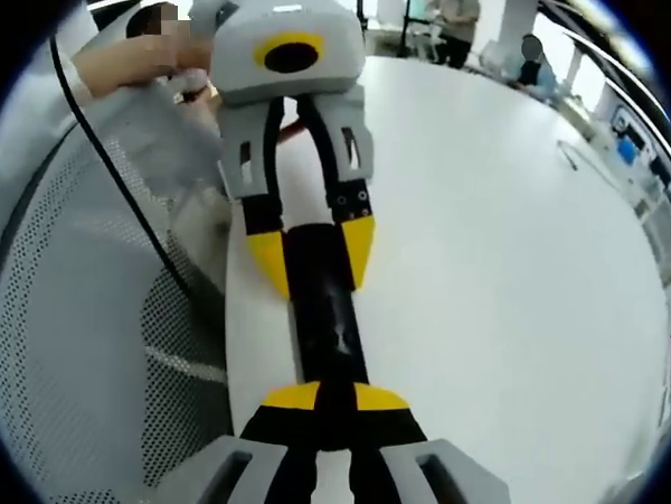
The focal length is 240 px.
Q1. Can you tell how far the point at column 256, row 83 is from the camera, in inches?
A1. 3.4 inches

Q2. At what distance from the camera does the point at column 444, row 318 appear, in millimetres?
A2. 149 millimetres

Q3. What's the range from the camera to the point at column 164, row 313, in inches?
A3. 6.1 inches

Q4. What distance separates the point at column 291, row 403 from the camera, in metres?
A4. 0.076 metres

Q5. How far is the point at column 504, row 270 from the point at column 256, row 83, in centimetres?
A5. 22.1 centimetres

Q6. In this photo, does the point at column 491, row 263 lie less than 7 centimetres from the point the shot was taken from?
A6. Nope

